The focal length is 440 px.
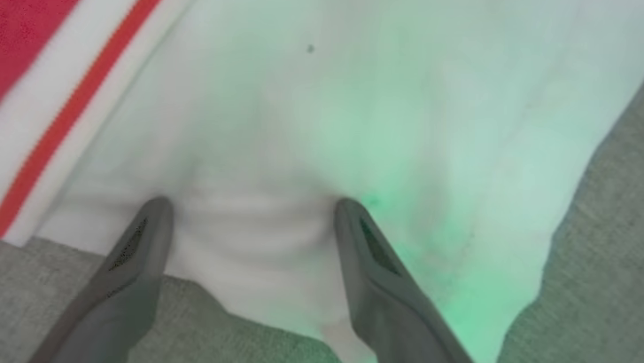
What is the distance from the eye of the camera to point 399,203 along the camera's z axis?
4.03 inches

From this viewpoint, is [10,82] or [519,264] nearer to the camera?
[10,82]

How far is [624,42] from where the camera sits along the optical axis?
103 millimetres

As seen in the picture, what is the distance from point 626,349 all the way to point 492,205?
0.054 meters

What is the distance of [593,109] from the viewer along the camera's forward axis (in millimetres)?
104

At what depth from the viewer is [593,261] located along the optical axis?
0.376 feet

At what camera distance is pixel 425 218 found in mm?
103

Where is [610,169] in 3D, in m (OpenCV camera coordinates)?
(0.065, -0.003, 0.111)

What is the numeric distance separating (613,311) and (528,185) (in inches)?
1.62

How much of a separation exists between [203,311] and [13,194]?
0.049m

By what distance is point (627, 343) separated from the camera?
121 millimetres

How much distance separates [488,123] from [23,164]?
97 mm

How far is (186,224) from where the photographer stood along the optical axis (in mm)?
96

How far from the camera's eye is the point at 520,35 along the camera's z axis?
0.324 ft

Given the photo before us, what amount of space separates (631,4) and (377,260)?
80mm

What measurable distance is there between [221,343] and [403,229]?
1.97 inches

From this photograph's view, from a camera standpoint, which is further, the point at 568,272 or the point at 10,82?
the point at 568,272

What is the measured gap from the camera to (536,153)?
10.3 cm

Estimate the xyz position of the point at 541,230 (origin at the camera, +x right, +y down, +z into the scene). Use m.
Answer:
(0.048, 0.010, 0.107)

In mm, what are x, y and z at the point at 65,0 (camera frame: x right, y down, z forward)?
(-48, -34, 73)
